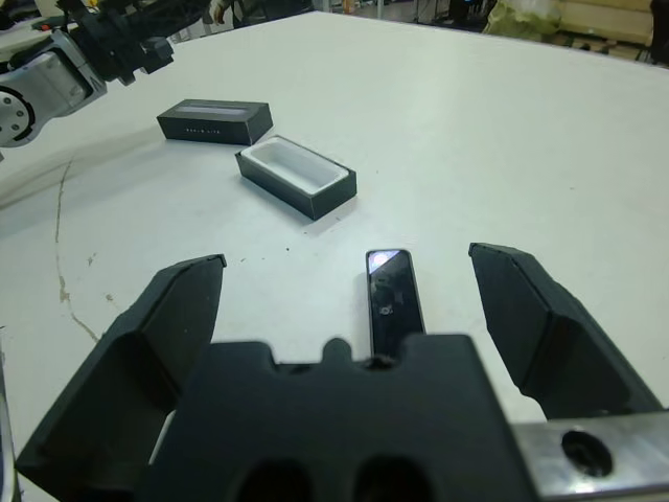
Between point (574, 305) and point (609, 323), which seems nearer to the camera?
point (574, 305)

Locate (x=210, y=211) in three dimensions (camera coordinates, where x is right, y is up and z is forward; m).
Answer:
(-0.110, 0.046, 0.253)

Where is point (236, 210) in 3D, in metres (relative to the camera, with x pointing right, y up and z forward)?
(-0.088, 0.047, 0.252)

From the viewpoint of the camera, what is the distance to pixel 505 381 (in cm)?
14.5

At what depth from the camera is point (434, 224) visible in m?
0.226

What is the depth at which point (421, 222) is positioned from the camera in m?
0.229

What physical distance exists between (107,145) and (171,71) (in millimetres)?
285

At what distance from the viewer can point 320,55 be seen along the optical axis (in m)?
0.546

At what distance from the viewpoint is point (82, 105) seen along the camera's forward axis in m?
0.275

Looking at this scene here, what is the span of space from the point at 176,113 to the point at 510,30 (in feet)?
8.378

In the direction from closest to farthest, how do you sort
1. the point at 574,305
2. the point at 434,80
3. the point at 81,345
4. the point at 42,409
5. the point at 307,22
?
the point at 574,305, the point at 42,409, the point at 81,345, the point at 434,80, the point at 307,22

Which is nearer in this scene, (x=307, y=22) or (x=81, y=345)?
(x=81, y=345)

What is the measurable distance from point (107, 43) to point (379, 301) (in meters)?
0.318

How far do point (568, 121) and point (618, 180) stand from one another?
11.1cm

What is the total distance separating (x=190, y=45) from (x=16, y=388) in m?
0.779

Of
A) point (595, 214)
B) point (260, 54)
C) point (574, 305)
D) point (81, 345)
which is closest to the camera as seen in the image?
point (574, 305)

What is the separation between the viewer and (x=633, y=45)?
1.804m

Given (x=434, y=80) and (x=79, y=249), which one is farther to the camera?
(x=434, y=80)

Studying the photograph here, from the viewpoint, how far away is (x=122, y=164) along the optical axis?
317mm

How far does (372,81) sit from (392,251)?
1.185ft

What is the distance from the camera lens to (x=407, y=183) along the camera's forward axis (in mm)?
264

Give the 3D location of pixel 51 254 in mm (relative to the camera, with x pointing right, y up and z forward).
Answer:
(-220, 10, 228)

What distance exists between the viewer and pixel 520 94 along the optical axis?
0.377m
